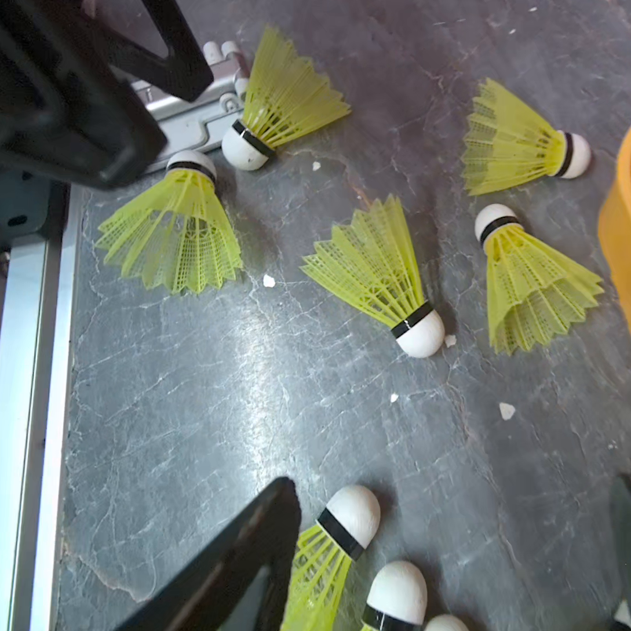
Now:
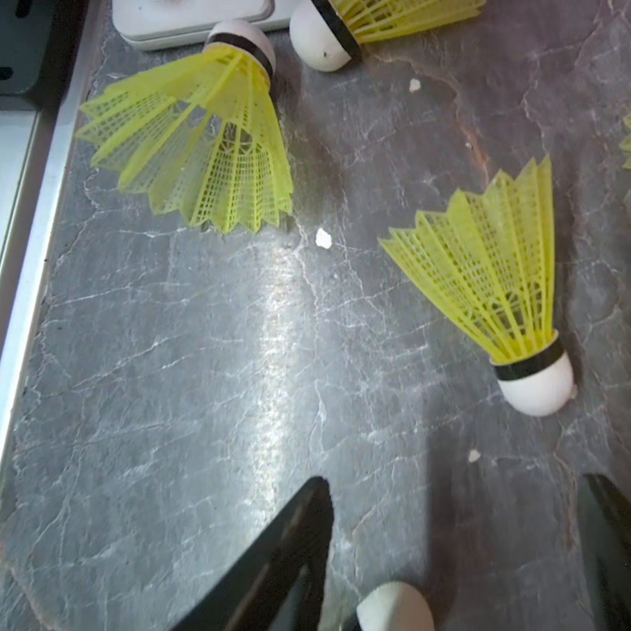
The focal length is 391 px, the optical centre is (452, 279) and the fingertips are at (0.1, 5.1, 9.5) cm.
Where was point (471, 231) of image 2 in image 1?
[348, 246]
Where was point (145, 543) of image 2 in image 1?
[174, 513]
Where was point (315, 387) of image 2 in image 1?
[278, 380]
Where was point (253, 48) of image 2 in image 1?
[199, 166]
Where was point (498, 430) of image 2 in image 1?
[407, 377]
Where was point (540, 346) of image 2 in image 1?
[413, 309]
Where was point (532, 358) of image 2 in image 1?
[409, 317]
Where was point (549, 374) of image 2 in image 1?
[423, 326]
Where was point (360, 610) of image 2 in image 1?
[329, 504]
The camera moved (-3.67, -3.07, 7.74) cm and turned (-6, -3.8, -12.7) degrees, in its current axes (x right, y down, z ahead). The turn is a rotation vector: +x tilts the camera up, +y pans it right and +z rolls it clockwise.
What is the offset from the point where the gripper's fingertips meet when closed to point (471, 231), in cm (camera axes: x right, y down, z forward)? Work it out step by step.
Match in image 1: (348, 246)
Lens distortion: small
Without the rotation = (348, 246) rotated by (6, 3.8, 12.7) degrees = (388, 186)
Shift in x = 388 - 471 = -83 px
Pixels from centre = 388 - 452 = -64 px
Depth = (focal length * move right - pixels from centre * move ahead) / shift = (391 * (-3.67) - (-64) * 7.74) / (-83) = (-1434.97 - (-495.36)) / (-83) = -939.61 / (-83) = 11.3 cm
Right of the camera = (x - centre x) * depth / focal length = (471 - 452) * 11.3 / 391 = 0.5 cm
Down from the camera = (y - centre y) * depth / focal length = (231 - 279) * 11.3 / 391 = -1.4 cm
From the fingertips = (right, down, depth) - fingertips = (0.5, -1.4, 11.3) - (0.1, 5.1, 9.5) = (0.4, -6.5, 1.8) cm
If I closed now, would that point be between the fingertips? no
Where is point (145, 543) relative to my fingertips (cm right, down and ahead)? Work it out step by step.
Match in image 1: (174, 513)
Lens distortion: small
Without the rotation = (174, 513) rotated by (6, 3.8, 12.7) degrees = (187, 395)
Shift in y = 395 - 543 = -148 px
Pixels from centre = 395 - 279 = 116 px
Depth = (focal length * move down - pixels from centre * move ahead) / shift = (391 * (-3.07) - 116 * 7.74) / (-148) = (-1200.37 - 897.84) / (-148) = -2098.21 / (-148) = 14.2 cm
Right of the camera: about -11.2 cm
Down from the camera: about 9.0 cm
From the fingertips = (right, down, depth) - fingertips = (-11.2, 9.0, 14.2) - (0.1, 5.1, 9.5) = (-11.3, 3.9, 4.7) cm
If I closed now, would that point be between the fingertips? no
